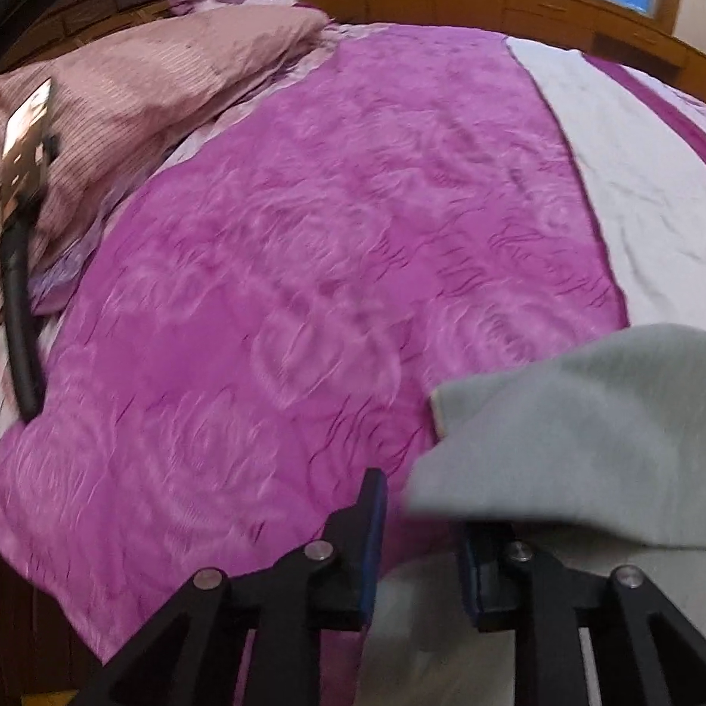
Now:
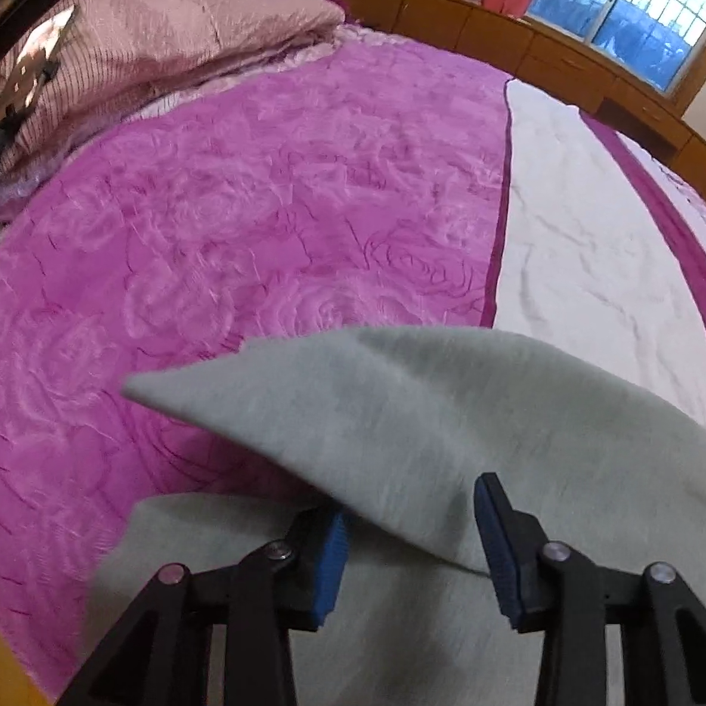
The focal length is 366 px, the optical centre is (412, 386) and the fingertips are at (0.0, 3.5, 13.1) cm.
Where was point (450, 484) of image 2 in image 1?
[658, 482]
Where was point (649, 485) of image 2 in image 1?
out of view
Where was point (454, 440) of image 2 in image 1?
[652, 440]
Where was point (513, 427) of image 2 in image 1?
[681, 412]
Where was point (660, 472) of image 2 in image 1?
out of view
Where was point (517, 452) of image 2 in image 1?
[686, 432]
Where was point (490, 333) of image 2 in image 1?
[651, 332]
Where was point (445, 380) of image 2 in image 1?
[631, 386]
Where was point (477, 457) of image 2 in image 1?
[667, 450]
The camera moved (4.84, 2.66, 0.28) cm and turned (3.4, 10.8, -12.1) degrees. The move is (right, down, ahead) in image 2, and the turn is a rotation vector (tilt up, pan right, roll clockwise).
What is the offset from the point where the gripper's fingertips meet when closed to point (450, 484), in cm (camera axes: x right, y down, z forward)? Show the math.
Same point in image 1: (658, 482)
Lens distortion: too large to triangulate
Depth by eye ≈ 12.9 cm
Right of the camera = (x − centre x) × depth ÷ focal length = (450 − 412) × 12.9 ÷ 366 = 1.3 cm
Down from the camera = (y − centre y) × depth ÷ focal length = (484 − 386) × 12.9 ÷ 366 = 3.5 cm
From the fingertips = (right, down, depth) − fingertips = (1.3, 3.5, 12.9) − (0.0, 3.5, 13.1) = (1.3, 0.0, -0.2) cm
Would closing now pinch that exact spot? yes
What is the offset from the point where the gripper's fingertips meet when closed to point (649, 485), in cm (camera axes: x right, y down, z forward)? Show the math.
Same point in image 1: out of view, so can't triangulate
Depth by eye ≈ 16.9 cm
Right of the camera ≈ 13.3 cm
Down from the camera ≈ 5.6 cm
From the fingertips = (right, down, depth) − fingertips = (13.3, 5.6, 16.9) − (0.0, 3.5, 13.1) = (13.3, 2.1, 3.8) cm
Would closing now pinch that exact spot? no
